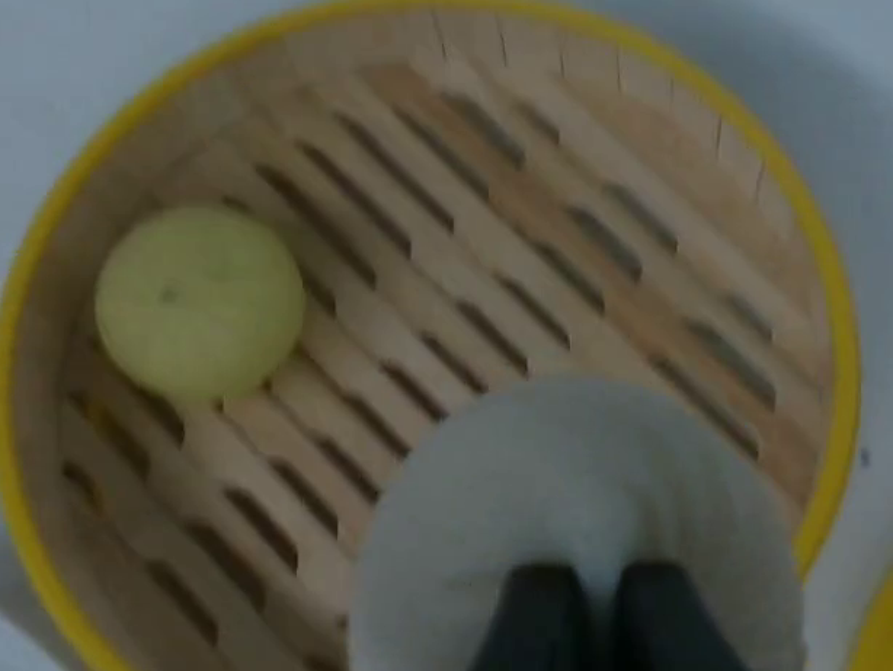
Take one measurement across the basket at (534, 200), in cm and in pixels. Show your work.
Actual span ~ 22.0 cm
Opposite edges: (22, 561), (787, 161)
Span in pixels = sqrt((787 - 22)**2 + (561 - 161)**2) = 863 px
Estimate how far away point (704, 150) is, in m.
0.367
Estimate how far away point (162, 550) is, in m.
0.362
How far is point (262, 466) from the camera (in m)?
0.368
